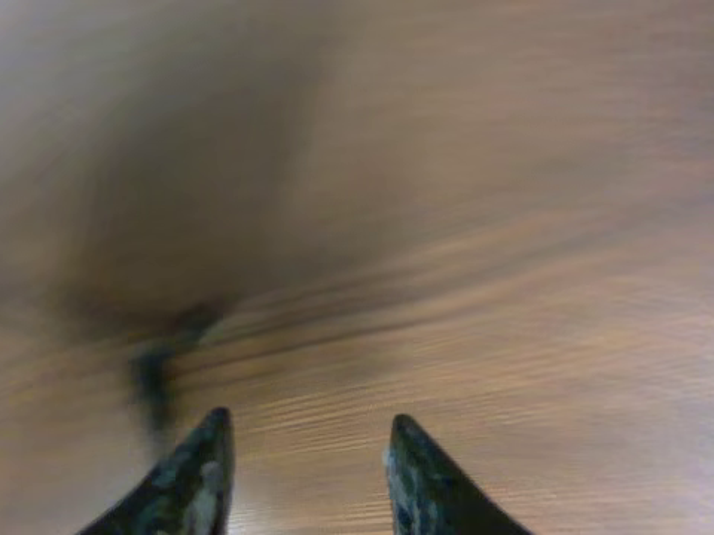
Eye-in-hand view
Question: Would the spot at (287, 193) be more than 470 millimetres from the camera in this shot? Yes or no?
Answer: no

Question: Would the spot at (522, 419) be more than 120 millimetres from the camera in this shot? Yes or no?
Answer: yes

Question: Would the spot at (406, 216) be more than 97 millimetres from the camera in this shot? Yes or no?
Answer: yes

